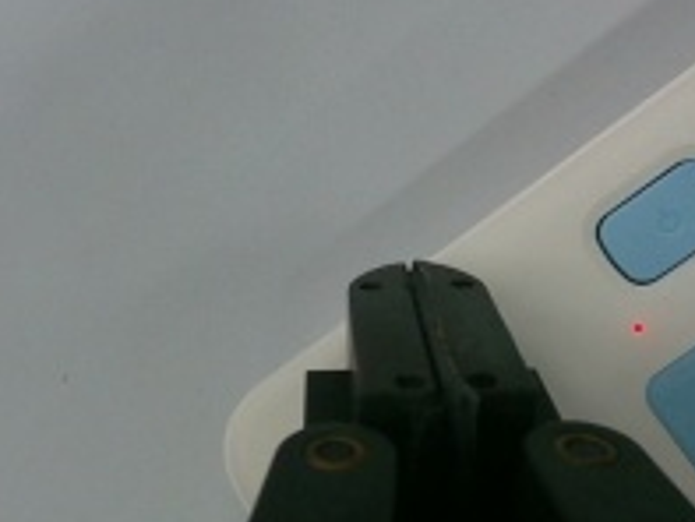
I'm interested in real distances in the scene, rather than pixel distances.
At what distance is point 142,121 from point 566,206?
0.090 m

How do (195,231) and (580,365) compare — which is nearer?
(580,365)

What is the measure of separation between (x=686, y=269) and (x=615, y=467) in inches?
1.80

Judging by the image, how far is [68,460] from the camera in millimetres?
154

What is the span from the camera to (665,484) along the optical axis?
66mm

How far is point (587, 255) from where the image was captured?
108 millimetres

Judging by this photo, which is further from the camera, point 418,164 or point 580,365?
point 418,164

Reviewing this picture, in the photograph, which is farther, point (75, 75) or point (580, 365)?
point (75, 75)

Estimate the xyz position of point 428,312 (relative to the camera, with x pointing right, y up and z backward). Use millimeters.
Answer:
(9, -6, -89)

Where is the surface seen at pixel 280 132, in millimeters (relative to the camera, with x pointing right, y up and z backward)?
(-13, 25, -151)

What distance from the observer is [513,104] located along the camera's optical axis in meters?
0.142

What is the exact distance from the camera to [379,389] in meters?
0.077

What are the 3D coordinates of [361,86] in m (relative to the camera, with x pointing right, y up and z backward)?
(0.003, 0.034, -0.148)

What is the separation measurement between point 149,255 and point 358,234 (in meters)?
0.043

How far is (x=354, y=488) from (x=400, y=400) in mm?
13

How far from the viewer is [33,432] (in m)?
0.156

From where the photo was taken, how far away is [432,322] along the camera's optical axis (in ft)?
0.285

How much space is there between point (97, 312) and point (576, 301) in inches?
3.79

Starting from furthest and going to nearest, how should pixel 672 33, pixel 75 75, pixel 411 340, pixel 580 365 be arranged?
pixel 75 75, pixel 672 33, pixel 580 365, pixel 411 340

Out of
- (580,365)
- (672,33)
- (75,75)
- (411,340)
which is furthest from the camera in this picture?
(75,75)

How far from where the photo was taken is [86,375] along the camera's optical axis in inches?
6.09

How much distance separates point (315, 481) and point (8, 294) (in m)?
0.116

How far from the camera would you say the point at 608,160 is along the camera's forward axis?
108 mm
